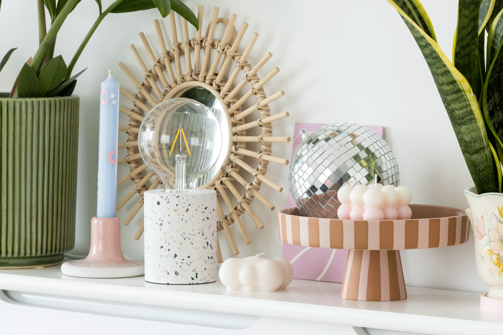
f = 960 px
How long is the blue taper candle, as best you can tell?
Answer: around 0.21 metres
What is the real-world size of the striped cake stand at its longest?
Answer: Around 0.23 metres, longest side.
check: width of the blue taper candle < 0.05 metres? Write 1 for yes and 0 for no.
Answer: 1
